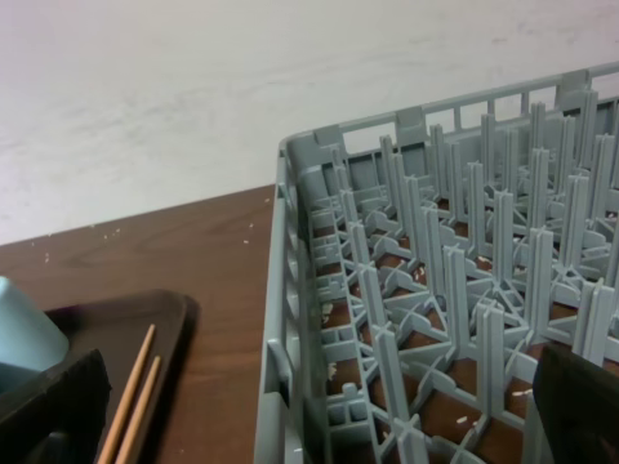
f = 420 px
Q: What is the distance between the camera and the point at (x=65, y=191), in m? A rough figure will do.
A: 0.62
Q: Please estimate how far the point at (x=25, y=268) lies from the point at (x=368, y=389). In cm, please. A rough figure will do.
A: 52
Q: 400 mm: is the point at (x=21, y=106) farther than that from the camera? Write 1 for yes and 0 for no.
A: 1
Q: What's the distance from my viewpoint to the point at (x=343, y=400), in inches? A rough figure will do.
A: 10
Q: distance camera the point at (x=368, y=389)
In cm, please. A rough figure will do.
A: 27
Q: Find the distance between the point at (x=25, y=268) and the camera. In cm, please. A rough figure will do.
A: 57
